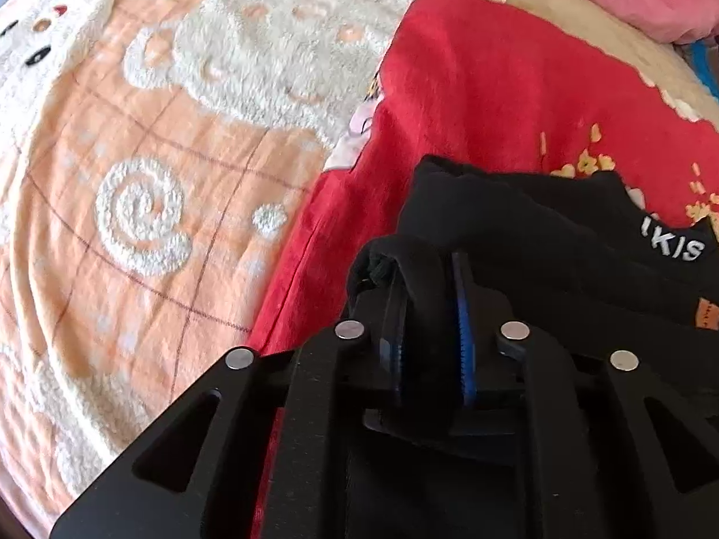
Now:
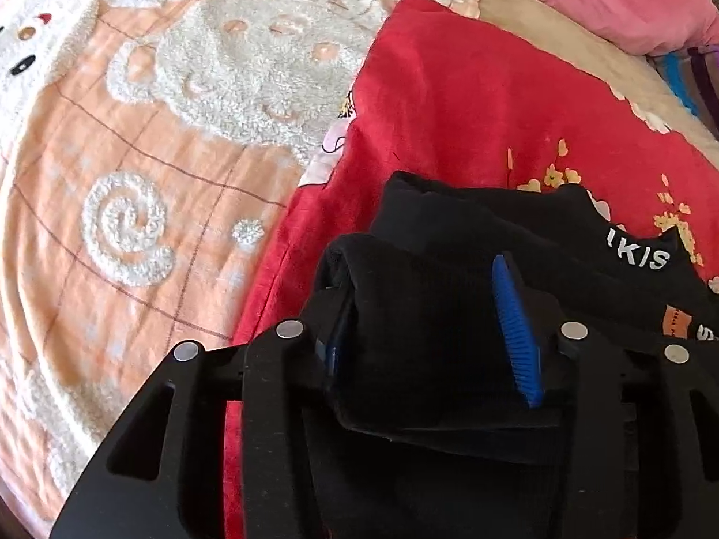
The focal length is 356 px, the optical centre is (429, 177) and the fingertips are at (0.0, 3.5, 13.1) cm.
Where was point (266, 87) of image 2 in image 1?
[289, 69]
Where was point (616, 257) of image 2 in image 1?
[650, 247]
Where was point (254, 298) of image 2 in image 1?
[275, 288]
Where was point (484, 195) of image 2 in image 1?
[518, 180]
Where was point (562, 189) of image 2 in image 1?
[596, 176]
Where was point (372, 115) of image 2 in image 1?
[401, 95]
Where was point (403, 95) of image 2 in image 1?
[432, 76]
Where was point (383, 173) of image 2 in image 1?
[413, 156]
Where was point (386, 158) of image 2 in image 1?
[416, 141]
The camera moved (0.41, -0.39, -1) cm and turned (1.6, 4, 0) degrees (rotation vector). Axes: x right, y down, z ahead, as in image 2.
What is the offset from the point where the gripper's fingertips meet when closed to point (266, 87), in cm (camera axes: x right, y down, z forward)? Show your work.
Same point in image 1: (289, 69)
Lens distortion: large, but it has little effect on this depth
Without the rotation = (289, 69) rotated by (-1.6, -4, 0) degrees = (261, 77)
Disparity in y = 77 − 87 = -10 px
Pixels from centre = 77 − 177 = -100 px
Depth = (focal length × move down − pixels from centre × move ahead) ÷ disparity = (356 × (-0.39) − (-100) × (-1)) ÷ (-10) = (-138.84 − 100) ÷ (-10) = -238.84 ÷ (-10) = 23.9 cm
Right of the camera ≈ -12.1 cm
Down from the camera ≈ -6.7 cm
From the fingertips = (right, down, depth) − fingertips = (-12.1, -6.7, 23.9) − (0.0, 3.5, 13.1) = (-12.1, -10.2, 10.8) cm
Would closing now pinch that exact spot? no
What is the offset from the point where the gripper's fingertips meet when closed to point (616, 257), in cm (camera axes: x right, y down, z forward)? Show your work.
Same point in image 1: (650, 247)
Lens distortion: too large to triangulate
Estimated depth ≈ 24.2 cm
Right of the camera ≈ 14.4 cm
Down from the camera ≈ 6.2 cm
From the fingertips = (right, down, depth) − fingertips = (14.4, 6.2, 24.2) − (0.0, 3.5, 13.1) = (14.4, 2.7, 11.1) cm
Would closing now pinch that exact spot? no
